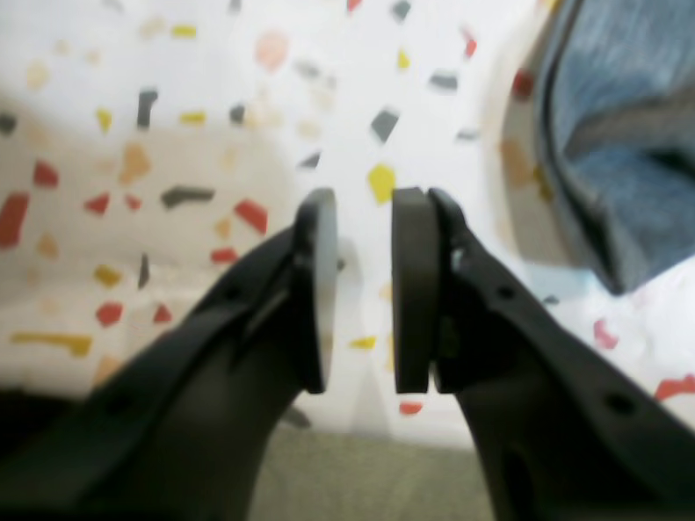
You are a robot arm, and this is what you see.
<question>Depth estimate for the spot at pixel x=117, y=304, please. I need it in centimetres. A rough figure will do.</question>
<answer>Around 18 centimeters.</answer>
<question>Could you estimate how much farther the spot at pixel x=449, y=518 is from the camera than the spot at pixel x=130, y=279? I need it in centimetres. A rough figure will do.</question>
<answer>Roughly 80 centimeters farther from the camera.</answer>
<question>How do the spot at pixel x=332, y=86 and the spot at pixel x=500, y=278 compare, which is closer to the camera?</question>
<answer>The spot at pixel x=500, y=278 is closest.</answer>
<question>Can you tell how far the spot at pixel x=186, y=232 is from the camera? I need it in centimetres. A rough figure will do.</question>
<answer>Around 18 centimeters.</answer>
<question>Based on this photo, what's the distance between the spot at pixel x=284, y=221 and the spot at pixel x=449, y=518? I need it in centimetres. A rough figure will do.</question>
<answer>Roughly 100 centimeters in a straight line.</answer>
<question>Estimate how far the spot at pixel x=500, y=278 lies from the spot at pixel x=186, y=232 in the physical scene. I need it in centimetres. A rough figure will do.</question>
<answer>12 centimeters</answer>
